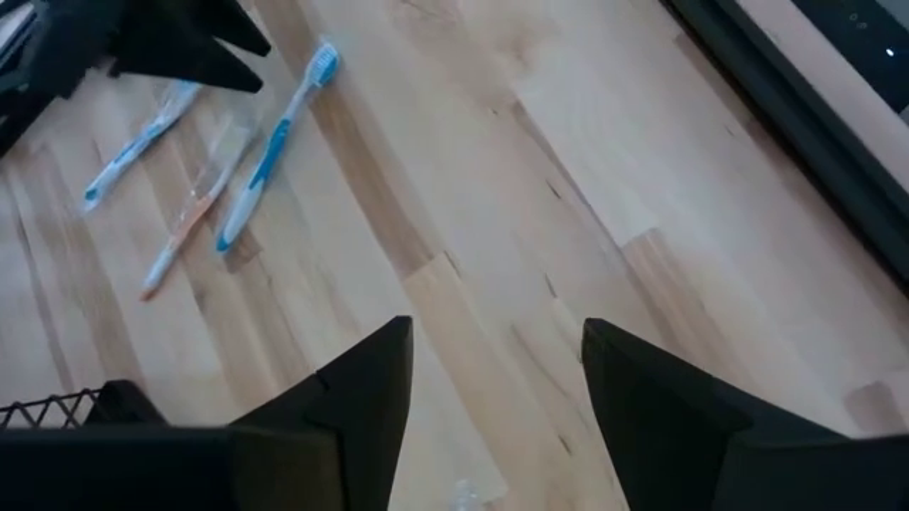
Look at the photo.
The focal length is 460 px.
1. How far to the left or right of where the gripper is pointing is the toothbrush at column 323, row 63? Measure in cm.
left by 10.8
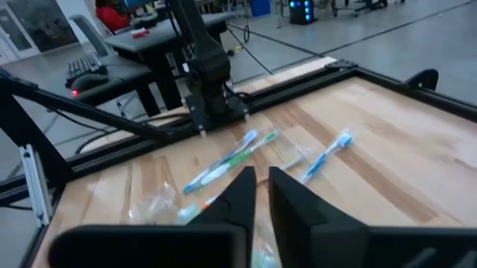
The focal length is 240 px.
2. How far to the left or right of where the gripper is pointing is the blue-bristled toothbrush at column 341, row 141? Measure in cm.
right by 16.6
